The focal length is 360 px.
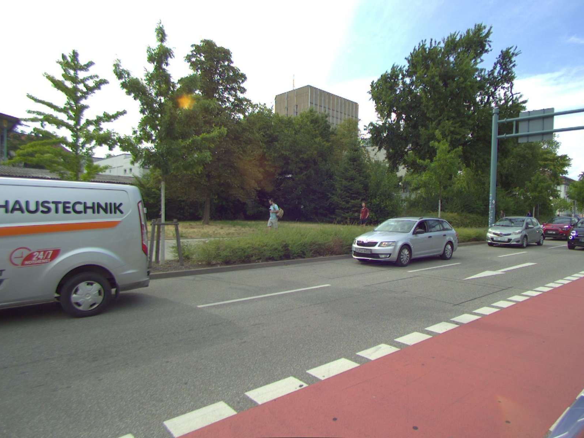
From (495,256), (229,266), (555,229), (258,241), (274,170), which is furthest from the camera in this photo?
(274,170)

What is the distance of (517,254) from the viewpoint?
531 inches

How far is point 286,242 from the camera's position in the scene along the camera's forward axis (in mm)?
11397

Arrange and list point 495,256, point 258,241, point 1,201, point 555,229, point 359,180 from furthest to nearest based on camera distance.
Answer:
point 359,180 > point 555,229 > point 495,256 > point 258,241 > point 1,201

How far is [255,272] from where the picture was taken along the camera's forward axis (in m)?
9.39

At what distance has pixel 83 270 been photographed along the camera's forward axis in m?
5.63

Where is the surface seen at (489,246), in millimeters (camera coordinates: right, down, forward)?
(9430, 1254, 17048)

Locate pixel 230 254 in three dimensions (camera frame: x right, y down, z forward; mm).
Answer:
(-1867, 1035, 11040)

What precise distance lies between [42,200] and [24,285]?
1.11 m

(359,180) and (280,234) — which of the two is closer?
(280,234)

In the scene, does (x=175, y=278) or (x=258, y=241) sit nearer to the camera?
(x=175, y=278)

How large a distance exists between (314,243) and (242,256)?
259 cm

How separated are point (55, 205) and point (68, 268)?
877mm

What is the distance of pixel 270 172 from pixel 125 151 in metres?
24.0

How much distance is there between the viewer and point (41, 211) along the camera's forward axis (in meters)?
5.13

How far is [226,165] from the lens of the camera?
21285 mm

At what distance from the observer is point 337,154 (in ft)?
124

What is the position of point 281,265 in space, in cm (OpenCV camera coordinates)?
(-29, 131, 1057)

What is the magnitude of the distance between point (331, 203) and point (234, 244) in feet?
74.5

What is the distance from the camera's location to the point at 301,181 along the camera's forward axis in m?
31.1

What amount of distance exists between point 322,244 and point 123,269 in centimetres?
753

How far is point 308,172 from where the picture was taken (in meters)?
31.6
